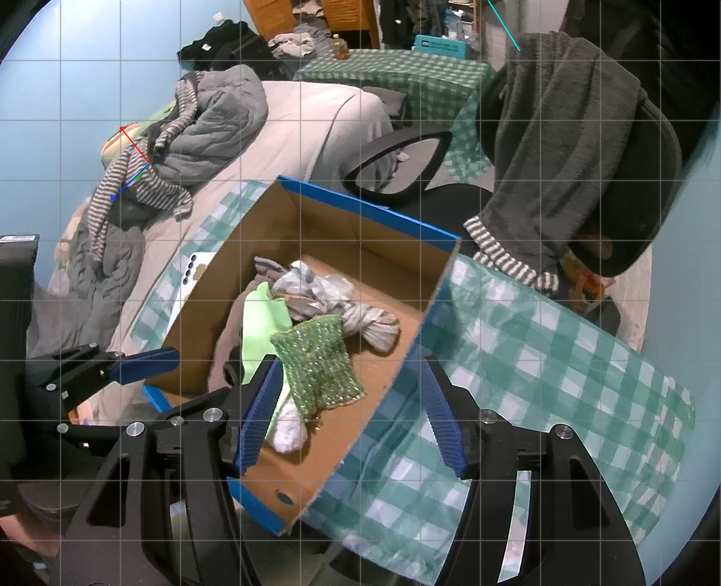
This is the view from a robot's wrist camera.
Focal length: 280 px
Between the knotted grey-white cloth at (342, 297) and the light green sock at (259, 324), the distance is 9.4 cm.
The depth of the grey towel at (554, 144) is 35.5 cm.
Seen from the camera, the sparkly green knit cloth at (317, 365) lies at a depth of 28.5 cm.
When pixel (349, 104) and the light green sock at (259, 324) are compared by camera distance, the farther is pixel (349, 104).
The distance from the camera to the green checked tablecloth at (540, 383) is 25.4 cm.
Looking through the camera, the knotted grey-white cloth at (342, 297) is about 29.4 cm away.
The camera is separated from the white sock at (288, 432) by 26.5 cm.
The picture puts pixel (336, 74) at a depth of 126.2 cm.
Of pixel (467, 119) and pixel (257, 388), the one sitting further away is pixel (467, 119).
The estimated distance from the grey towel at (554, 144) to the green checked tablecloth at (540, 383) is 42.4 cm.
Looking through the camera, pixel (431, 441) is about 26.4 cm away.
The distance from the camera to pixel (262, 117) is 97.8 cm.
